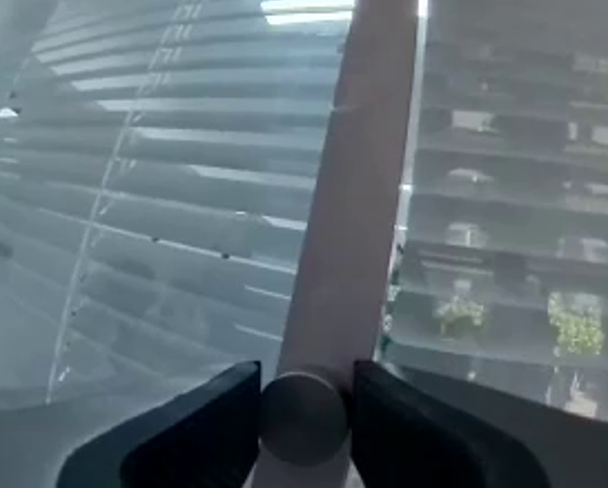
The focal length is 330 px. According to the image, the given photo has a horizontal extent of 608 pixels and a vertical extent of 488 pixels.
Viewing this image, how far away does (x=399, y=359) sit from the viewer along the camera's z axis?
13.3 centimetres

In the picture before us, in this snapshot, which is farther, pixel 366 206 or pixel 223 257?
pixel 223 257

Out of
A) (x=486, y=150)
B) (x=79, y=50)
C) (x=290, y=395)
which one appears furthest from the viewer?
(x=79, y=50)

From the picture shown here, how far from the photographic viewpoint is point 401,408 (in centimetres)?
7.9

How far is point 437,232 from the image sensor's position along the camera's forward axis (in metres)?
0.138

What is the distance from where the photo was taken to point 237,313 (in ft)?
0.512

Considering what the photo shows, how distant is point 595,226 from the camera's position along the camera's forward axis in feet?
0.386

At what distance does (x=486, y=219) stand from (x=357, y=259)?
0.064 metres

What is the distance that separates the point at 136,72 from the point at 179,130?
2.80 inches

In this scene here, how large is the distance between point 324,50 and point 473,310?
0.154 meters

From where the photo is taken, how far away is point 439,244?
0.137m

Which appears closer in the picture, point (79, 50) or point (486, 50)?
point (486, 50)

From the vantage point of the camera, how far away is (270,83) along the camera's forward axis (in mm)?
175

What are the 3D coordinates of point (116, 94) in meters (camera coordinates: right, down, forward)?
(-0.134, -0.103, 0.208)

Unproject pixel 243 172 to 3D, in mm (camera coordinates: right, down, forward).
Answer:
(-31, -36, 169)

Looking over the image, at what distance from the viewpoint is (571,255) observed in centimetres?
12.0

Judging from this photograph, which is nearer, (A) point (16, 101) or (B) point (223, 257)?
(B) point (223, 257)

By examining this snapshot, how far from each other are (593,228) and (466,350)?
0.248 ft

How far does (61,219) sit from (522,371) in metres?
0.271

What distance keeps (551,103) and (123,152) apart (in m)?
0.241

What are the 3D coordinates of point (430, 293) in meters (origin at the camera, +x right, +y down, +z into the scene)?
(0.052, 0.021, 0.135)

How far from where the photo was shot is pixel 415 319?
0.135 meters

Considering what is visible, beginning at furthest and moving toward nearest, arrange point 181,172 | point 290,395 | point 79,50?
point 79,50 > point 181,172 > point 290,395
